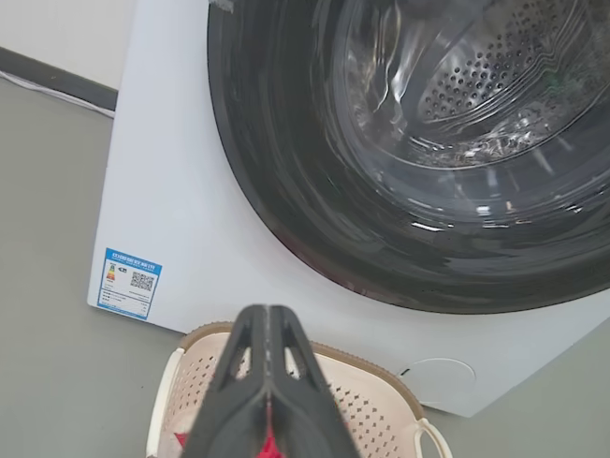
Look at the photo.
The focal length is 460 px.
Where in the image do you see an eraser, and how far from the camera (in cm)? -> Not in this picture
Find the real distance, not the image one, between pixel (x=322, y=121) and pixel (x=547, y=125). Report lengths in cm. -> 22.4 cm
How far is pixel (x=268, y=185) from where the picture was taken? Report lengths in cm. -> 43.8 cm
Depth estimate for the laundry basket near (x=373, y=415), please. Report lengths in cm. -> 56.1 cm
